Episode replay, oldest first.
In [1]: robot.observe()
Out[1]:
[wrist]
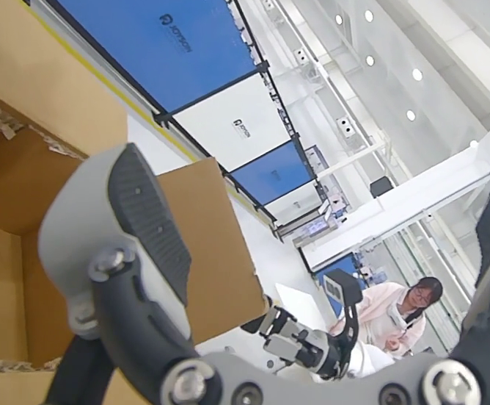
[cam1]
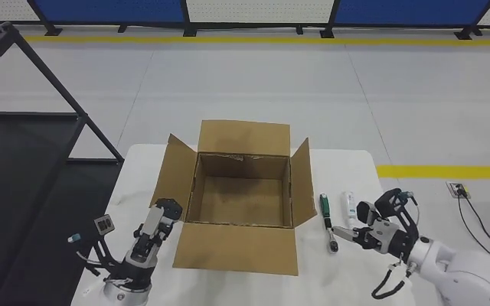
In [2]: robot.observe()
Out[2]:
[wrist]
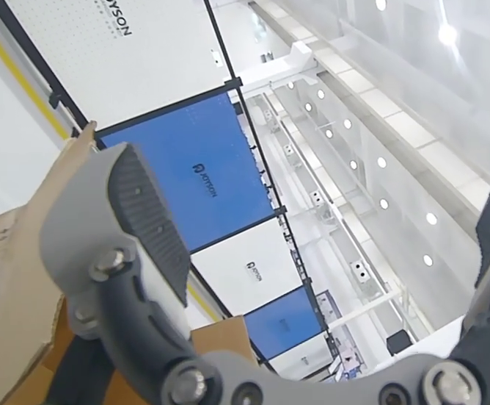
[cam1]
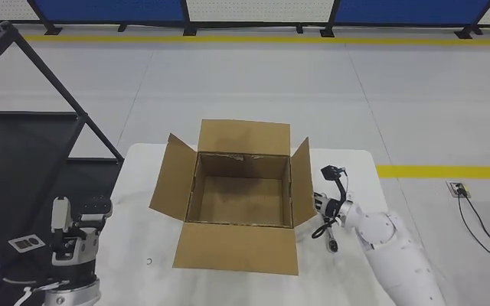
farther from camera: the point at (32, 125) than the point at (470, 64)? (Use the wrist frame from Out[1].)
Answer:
No
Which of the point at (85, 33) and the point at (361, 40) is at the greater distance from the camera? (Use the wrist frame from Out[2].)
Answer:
Checking the point at (85, 33) against the point at (361, 40), the farther from the camera turns out to be the point at (361, 40).
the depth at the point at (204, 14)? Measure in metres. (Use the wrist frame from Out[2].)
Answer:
The range from the camera to the point at (204, 14) is 2.24 meters.
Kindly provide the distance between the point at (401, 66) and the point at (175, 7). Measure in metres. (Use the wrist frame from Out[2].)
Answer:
Going straight from the point at (401, 66) to the point at (175, 7) covers 10.04 meters.
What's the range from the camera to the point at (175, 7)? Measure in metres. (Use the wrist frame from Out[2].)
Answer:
The point at (175, 7) is at a depth of 2.18 meters.
